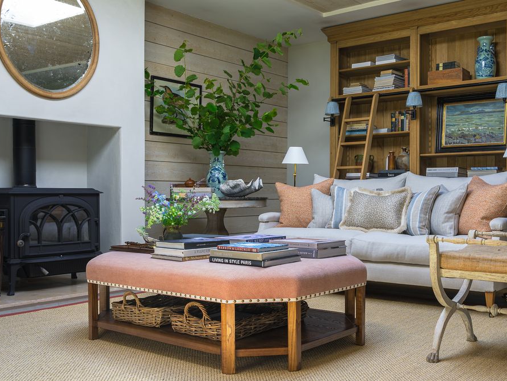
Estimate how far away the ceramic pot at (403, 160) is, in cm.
591.0
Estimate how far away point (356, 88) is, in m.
5.984
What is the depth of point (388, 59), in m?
5.805
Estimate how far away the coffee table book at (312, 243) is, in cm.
265.2
